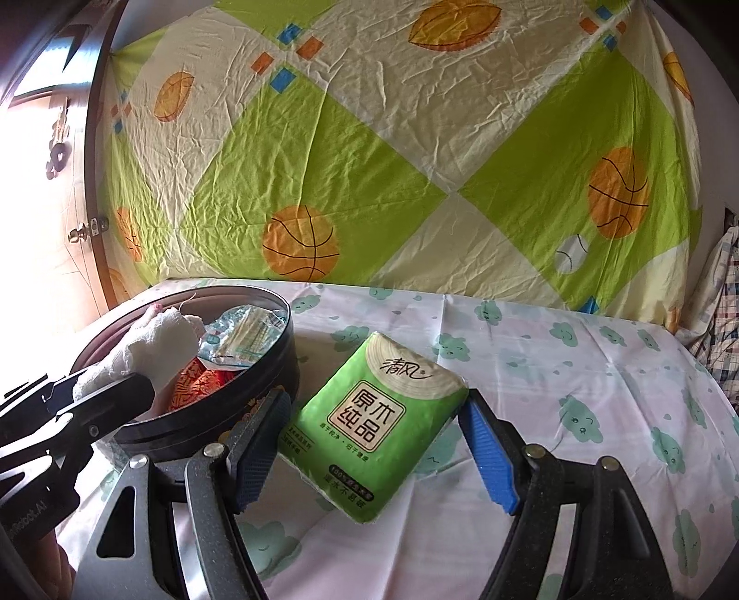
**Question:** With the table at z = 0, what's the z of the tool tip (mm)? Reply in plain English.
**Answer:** The tips are 90 mm up.

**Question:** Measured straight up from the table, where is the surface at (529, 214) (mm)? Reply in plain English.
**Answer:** It's 149 mm up.

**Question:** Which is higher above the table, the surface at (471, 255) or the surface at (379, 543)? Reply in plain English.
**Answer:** The surface at (471, 255) is higher.

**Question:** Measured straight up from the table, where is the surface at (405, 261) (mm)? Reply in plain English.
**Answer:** Its height is 53 mm.

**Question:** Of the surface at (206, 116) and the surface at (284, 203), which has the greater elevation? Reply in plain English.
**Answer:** The surface at (206, 116) is higher.

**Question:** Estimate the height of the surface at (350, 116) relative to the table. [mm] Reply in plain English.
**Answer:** Its height is 288 mm.

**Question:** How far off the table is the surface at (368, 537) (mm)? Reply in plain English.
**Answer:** Its height is 0 mm.

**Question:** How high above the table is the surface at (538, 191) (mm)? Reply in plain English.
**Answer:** Its height is 188 mm.

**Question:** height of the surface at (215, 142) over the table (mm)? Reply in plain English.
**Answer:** It's 295 mm up.

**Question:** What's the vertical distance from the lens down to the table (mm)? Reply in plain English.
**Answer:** It's 182 mm up.

